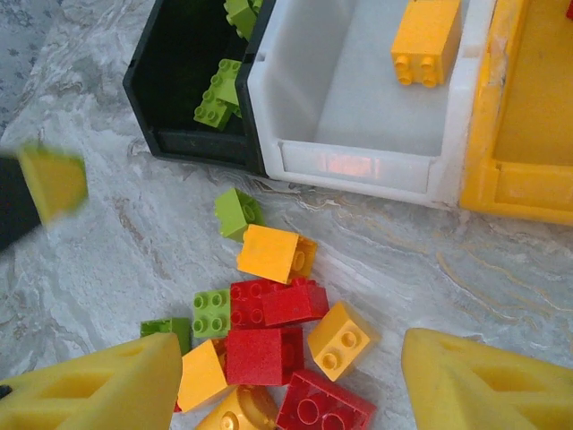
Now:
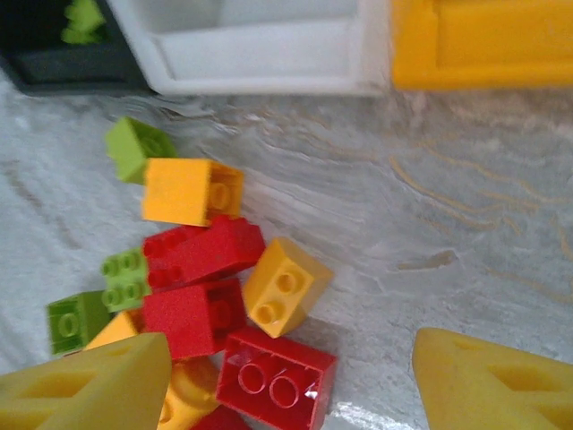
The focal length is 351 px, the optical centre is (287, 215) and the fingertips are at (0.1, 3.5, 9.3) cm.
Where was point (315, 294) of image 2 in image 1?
[365, 352]
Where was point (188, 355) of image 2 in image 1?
[259, 383]
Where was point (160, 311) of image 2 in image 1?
[241, 344]
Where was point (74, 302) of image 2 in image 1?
[162, 323]
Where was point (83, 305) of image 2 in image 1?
[171, 328]
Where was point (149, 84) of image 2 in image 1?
[265, 171]
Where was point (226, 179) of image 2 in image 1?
[304, 248]
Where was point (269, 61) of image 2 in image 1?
[365, 173]
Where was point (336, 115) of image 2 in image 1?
[397, 212]
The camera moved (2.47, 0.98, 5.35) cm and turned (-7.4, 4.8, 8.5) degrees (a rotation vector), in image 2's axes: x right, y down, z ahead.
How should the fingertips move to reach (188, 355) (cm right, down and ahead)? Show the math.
Match in image 1: (259, 383)
Lens distortion: small
With the camera's turn undone = (259, 383) rotated by (7.4, -4.8, -8.5) degrees = (252, 336)
Shift in x = 252 - 188 = 64 px
Pixels from centre = 252 - 287 = -35 px
Depth = (focal length × move right - pixels from centre × move ahead) / shift = (351 × 2.47 - (-35) × 5.35) / 64 = (866.97 - (-187.25)) / 64 = 1054.22 / 64 = 16.5 cm
Right of the camera = (x - centre x) × depth / focal length = (188 - 287) × 16.5 / 351 = -4.7 cm
Down from the camera = (y - centre y) × depth / focal length = (355 - 215) × 16.5 / 351 = 6.6 cm
From the fingertips = (right, down, depth) - fingertips = (-4.7, 6.6, 16.5) - (0.1, 3.5, 9.3) = (-4.8, 3.1, 7.2) cm
Is that point where the fingertips would close? no
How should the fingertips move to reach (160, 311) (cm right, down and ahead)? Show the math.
Match in image 1: (241, 344)
Lens distortion: small
With the camera's turn undone = (241, 344) rotated by (7.4, -4.8, -8.5) degrees = (229, 303)
Shift in x = 229 - 160 = 69 px
Pixels from centre = 229 - 287 = -58 px
Depth = (focal length × move right - pixels from centre × move ahead) / shift = (351 × 2.47 - (-58) × 5.35) / 69 = (866.97 - (-310.3)) / 69 = 1177.27 / 69 = 17.1 cm
Right of the camera = (x - centre x) × depth / focal length = (160 - 287) × 17.1 / 351 = -6.2 cm
Down from the camera = (y - centre y) × depth / focal length = (311 - 215) × 17.1 / 351 = 4.7 cm
From the fingertips = (right, down, depth) - fingertips = (-6.2, 4.7, 17.1) - (0.1, 3.5, 9.3) = (-6.3, 1.2, 7.8) cm
Is that point where the fingertips would close? no
